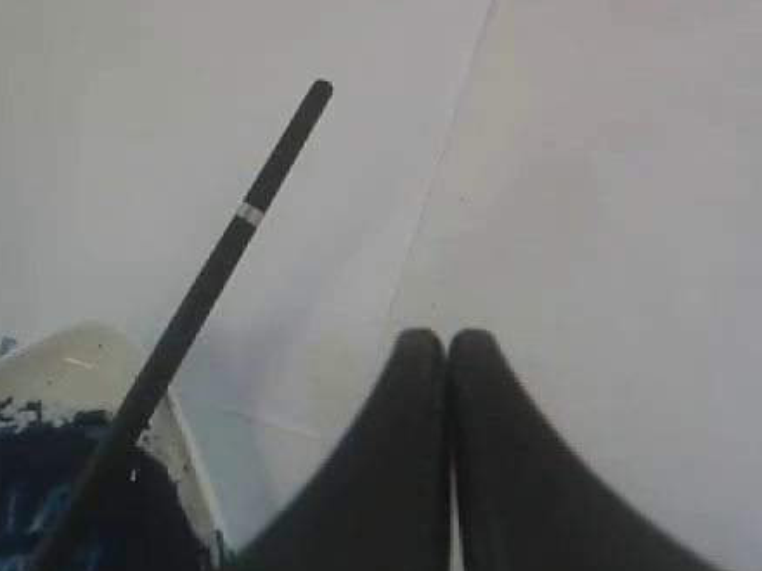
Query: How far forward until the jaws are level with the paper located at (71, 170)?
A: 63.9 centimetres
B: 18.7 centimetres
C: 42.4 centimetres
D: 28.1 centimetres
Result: D: 28.1 centimetres
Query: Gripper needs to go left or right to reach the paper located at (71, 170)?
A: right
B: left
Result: B: left
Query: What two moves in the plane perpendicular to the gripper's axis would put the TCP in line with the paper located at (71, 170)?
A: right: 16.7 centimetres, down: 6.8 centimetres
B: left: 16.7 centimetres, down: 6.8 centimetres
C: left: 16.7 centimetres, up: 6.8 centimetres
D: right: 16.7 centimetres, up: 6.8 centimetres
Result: B: left: 16.7 centimetres, down: 6.8 centimetres
